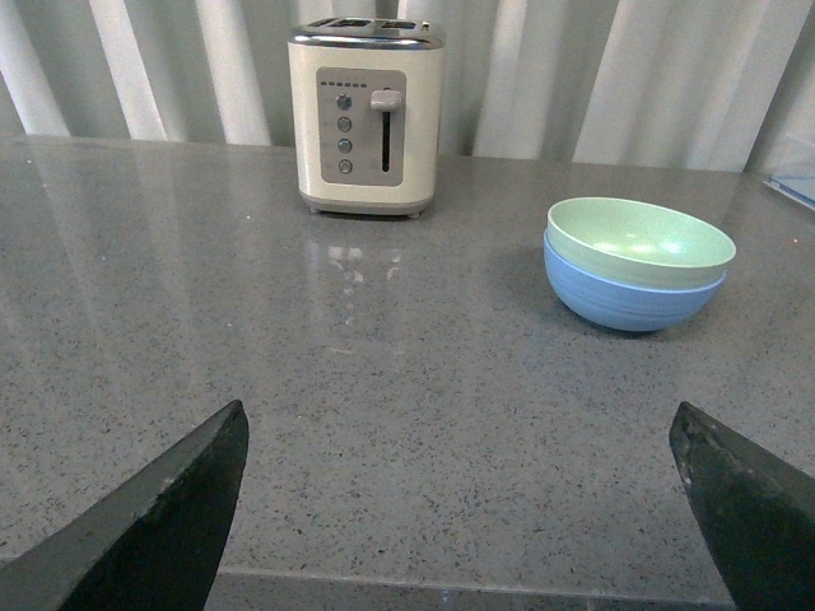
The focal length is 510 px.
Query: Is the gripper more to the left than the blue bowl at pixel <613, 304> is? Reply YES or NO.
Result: YES
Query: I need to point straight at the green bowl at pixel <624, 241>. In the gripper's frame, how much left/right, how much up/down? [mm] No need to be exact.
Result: right by 182 millimetres, down by 98 millimetres
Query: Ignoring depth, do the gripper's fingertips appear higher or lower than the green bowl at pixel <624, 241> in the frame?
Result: lower
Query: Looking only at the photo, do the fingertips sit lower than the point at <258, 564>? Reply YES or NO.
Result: NO
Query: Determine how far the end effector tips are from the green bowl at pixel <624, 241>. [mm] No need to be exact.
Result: 396 millimetres
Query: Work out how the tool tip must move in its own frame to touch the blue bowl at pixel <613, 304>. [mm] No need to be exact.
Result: right by 134 millimetres, down by 101 millimetres, forward by 230 millimetres
